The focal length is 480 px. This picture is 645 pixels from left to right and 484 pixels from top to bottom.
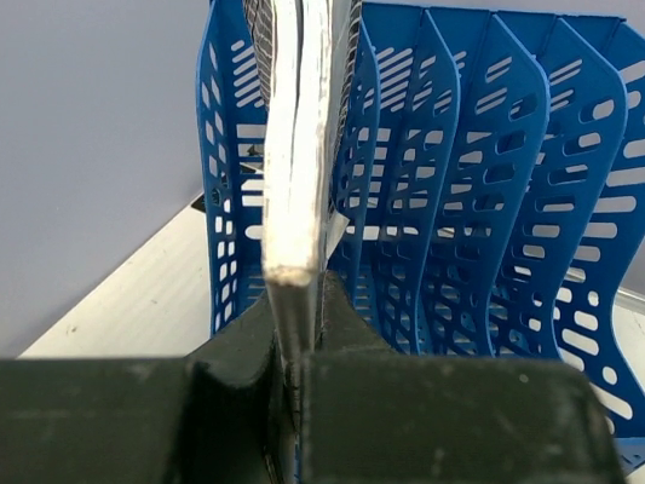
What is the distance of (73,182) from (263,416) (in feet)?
1.517

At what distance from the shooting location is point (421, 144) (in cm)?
34.2

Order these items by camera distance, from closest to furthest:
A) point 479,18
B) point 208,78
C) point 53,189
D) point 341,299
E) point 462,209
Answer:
point 341,299 → point 208,78 → point 479,18 → point 462,209 → point 53,189

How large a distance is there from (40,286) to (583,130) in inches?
19.55

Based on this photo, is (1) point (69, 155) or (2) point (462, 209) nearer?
(2) point (462, 209)

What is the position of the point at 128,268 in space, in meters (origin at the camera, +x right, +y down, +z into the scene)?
(-0.223, 0.030, 0.550)

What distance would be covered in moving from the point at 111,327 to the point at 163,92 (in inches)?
10.18

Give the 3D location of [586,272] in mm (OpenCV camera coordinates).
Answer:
(219, 26, 390)

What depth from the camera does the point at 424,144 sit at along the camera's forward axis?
13.38 inches

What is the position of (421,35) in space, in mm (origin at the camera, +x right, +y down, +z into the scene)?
(74, -154, 347)

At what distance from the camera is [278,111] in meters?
0.069

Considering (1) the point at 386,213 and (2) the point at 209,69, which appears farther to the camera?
(1) the point at 386,213

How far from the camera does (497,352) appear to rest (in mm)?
440

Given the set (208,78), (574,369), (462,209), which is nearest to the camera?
(574,369)

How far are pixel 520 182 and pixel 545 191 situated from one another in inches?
3.00

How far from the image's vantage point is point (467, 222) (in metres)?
0.384

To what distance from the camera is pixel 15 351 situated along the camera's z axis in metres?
0.468

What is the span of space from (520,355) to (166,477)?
42.1cm

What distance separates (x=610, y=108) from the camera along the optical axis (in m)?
0.311

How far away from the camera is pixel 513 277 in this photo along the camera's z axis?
419 mm

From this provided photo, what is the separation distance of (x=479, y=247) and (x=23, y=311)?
42.7cm

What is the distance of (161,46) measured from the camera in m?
0.494

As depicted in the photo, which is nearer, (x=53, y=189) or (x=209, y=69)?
(x=209, y=69)
